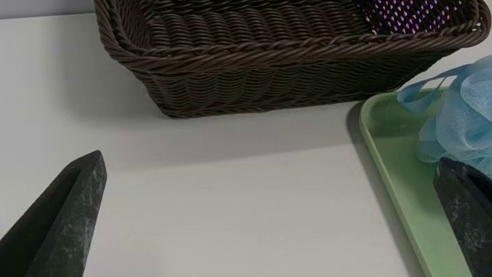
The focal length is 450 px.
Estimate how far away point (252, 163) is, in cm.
37.1
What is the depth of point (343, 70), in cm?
35.1
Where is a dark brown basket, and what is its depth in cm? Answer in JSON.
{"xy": [258, 21], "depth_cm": 45.7}
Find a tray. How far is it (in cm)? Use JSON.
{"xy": [389, 125], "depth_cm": 39.8}
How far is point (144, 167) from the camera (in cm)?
36.3
